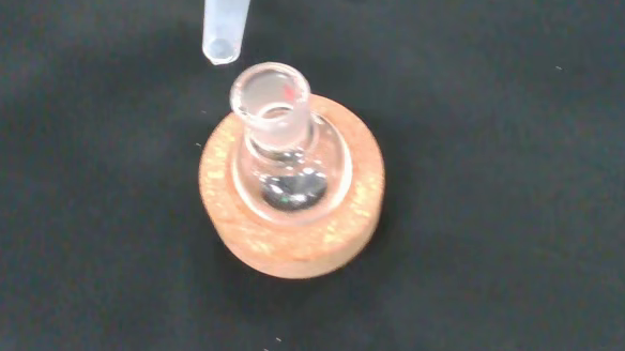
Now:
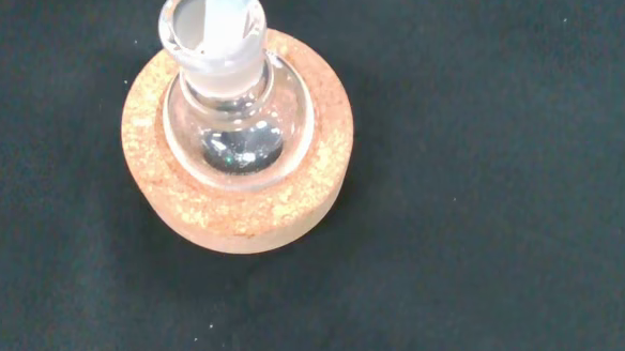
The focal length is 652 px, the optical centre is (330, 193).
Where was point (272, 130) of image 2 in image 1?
[317, 174]
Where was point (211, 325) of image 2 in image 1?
[278, 339]
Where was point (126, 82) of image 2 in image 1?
[199, 145]
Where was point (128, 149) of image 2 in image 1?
[206, 196]
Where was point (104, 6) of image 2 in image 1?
[177, 86]
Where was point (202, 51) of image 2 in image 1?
[262, 116]
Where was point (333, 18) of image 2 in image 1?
[362, 82]
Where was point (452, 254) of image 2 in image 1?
[474, 270]
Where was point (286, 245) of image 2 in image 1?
[335, 270]
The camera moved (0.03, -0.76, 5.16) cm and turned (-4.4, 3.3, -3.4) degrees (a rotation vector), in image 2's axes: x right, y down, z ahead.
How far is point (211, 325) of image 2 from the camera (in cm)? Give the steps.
Same point in image 1: (278, 339)
Lens distortion: small
Without the rotation = (278, 339) rotated by (4.4, -3.3, 3.4) degrees = (234, 284)
Shift in y = 284 - 325 = -41 px
Pixels from centre = 284 - 193 = 91 px
Depth = (focal length × move down - pixels from centre × move ahead) / shift = (652 × (-0.76) - 91 × 5.16) / (-41) = (-495.52 - 469.56) / (-41) = -965.08 / (-41) = 23.5 cm
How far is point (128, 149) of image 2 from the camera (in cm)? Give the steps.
Same point in image 1: (206, 196)
Lens distortion: small
Without the rotation = (206, 196) rotated by (4.4, -3.3, 3.4) degrees = (168, 137)
Shift in x = 168 - 128 = 40 px
Pixels from centre = 168 - 330 = -162 px
Depth = (focal length × move right - pixels from centre × move ahead) / shift = (652 × 0.03 - (-162) × 5.16) / 40 = (19.56 - (-835.92)) / 40 = 855.48 / 40 = 21.4 cm
